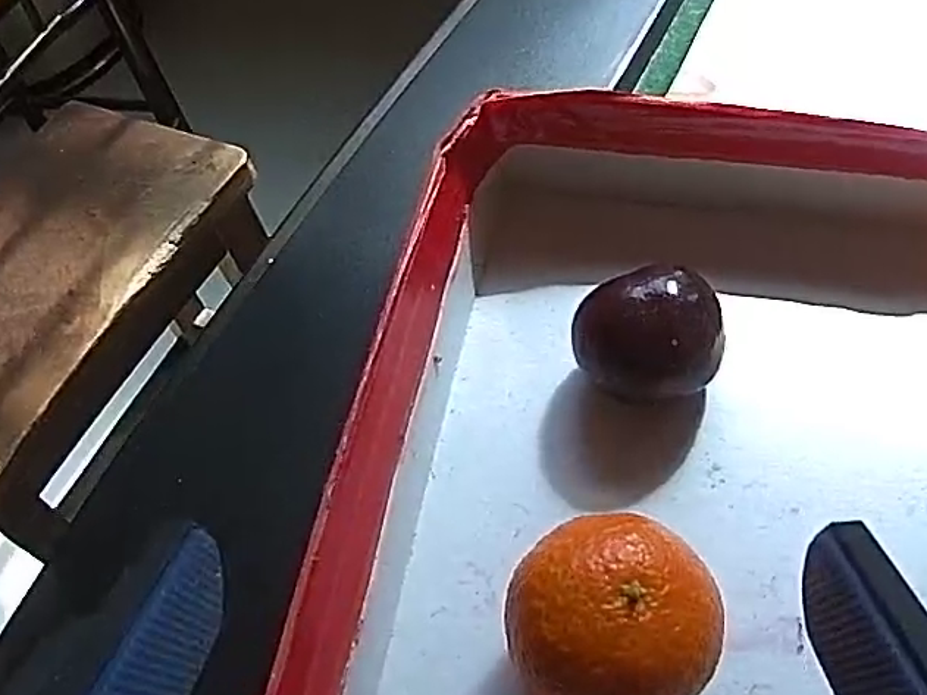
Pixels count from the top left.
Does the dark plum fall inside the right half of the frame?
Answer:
Yes.
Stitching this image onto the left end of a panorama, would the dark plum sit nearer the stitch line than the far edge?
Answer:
Yes.
